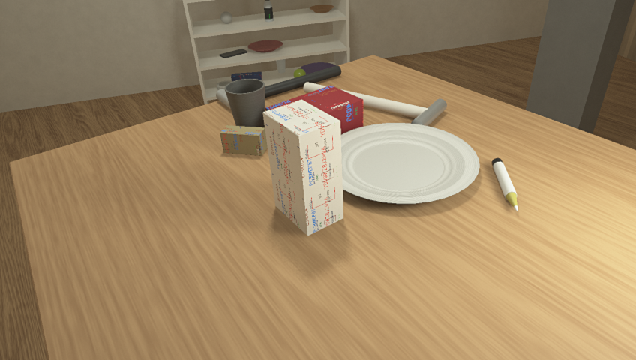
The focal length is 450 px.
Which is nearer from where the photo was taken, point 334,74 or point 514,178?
point 514,178

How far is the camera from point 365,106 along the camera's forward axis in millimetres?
958

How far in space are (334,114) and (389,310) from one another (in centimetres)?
41.4

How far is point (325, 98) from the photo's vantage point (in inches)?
33.97

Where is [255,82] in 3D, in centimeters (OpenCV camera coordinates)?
(-12.1, -18.7, 86.9)

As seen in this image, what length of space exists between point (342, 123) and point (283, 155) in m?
0.274

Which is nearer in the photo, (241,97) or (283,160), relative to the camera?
(283,160)

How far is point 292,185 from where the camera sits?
60.8 centimetres

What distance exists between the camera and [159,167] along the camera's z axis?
2.639 feet

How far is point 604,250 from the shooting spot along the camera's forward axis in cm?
57.1

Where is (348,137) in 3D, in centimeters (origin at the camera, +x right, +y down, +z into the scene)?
(5.6, -7.7, 82.5)

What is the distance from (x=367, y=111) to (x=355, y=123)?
0.094 meters

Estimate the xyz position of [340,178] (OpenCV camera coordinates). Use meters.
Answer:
(0.031, -0.003, 0.614)

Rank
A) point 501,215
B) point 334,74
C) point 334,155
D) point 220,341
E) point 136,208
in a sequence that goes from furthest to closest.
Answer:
point 334,74, point 136,208, point 501,215, point 334,155, point 220,341

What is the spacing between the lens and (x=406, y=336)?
482 mm

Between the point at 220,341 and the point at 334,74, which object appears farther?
the point at 334,74

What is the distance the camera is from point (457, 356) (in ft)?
1.504

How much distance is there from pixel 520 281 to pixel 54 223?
660 millimetres

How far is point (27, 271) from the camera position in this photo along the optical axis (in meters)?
1.754

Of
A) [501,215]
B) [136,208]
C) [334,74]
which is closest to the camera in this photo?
[501,215]

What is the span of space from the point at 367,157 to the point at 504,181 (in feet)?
0.734

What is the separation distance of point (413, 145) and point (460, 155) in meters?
0.090

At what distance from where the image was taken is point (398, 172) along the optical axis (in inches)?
29.19
